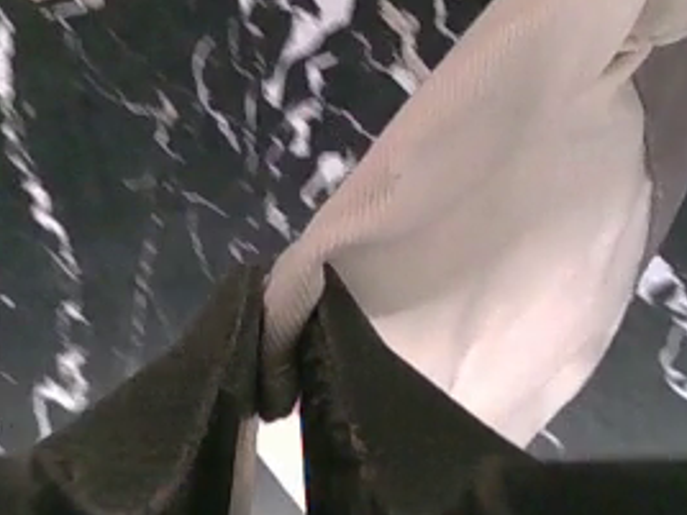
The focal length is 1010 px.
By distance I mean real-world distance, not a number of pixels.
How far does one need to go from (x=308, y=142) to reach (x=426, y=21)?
0.189 feet

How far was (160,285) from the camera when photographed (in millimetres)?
367

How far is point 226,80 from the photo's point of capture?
1.152 ft

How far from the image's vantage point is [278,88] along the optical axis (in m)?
0.35

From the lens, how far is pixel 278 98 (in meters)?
0.35

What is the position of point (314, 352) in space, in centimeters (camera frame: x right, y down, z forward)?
(-0.3, 1.0, 11.0)

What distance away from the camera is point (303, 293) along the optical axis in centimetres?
13.2

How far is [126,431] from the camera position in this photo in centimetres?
8.5

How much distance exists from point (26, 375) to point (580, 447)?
20.4 cm

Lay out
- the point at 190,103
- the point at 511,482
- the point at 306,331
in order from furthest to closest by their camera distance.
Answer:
the point at 190,103 → the point at 306,331 → the point at 511,482

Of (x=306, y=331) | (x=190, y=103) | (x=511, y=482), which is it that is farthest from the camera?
(x=190, y=103)

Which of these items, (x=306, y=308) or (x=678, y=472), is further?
(x=306, y=308)

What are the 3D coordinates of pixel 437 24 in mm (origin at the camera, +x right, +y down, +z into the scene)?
(31, -78, 330)

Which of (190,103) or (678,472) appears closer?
(678,472)

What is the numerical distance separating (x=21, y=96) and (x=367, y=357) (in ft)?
0.99

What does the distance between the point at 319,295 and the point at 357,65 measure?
22.1cm

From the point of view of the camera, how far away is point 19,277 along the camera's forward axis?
1.252 ft

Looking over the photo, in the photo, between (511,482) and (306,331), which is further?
(306,331)

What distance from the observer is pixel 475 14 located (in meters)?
0.33

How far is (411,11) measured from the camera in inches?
13.08

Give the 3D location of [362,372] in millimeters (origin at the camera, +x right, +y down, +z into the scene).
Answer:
(2, 11, 101)

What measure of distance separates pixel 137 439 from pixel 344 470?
0.02 meters

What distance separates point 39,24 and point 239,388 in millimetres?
305
